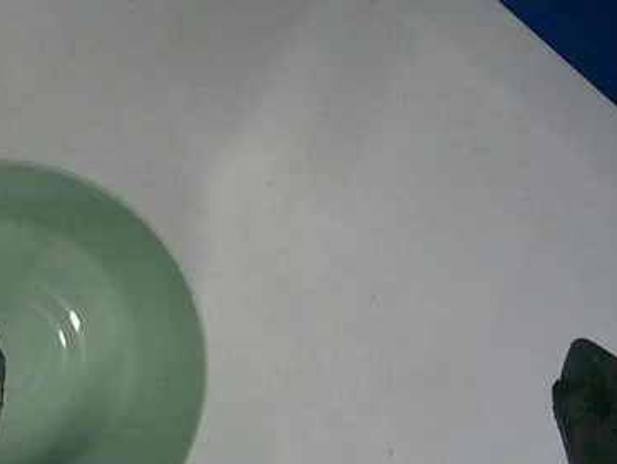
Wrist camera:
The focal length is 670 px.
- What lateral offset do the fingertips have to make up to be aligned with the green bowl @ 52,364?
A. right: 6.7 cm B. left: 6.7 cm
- B
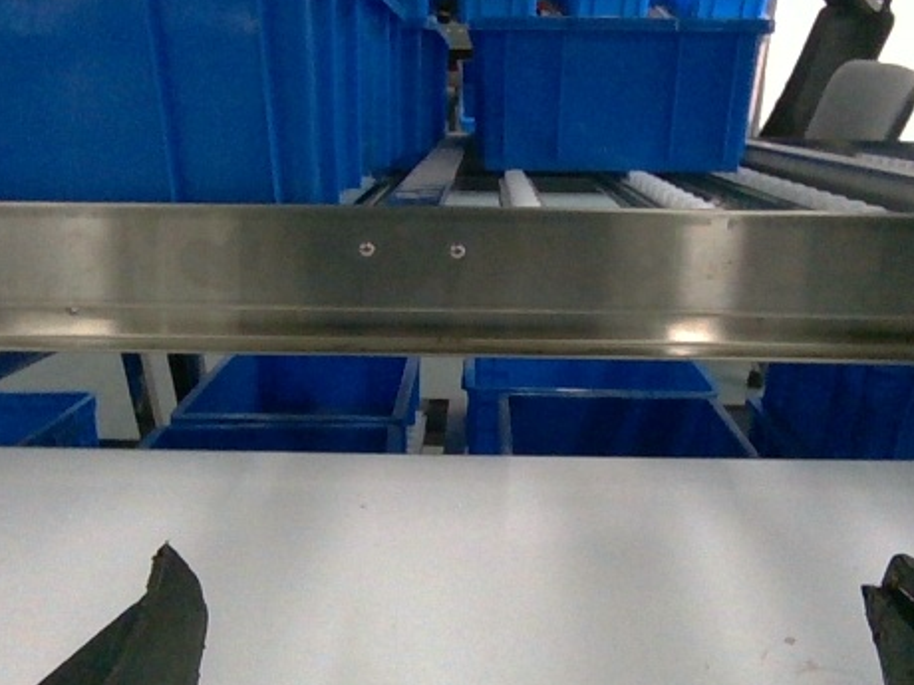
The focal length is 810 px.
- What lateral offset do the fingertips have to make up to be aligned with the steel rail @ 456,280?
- Left: 1.5 cm
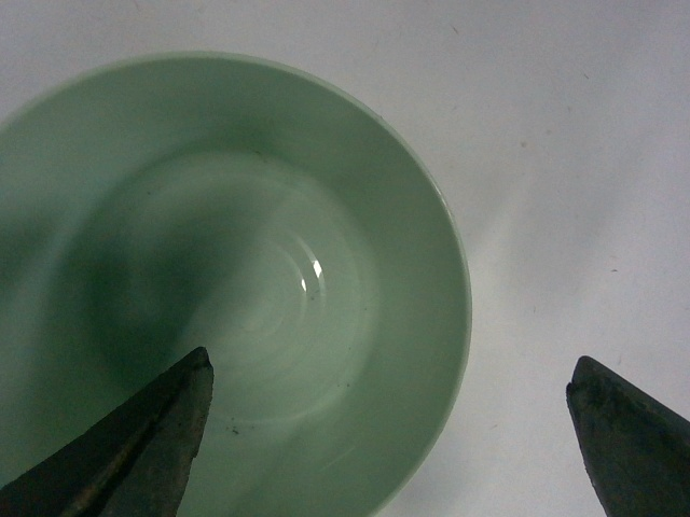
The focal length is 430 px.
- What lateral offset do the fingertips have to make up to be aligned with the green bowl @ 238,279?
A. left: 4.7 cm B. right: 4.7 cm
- A
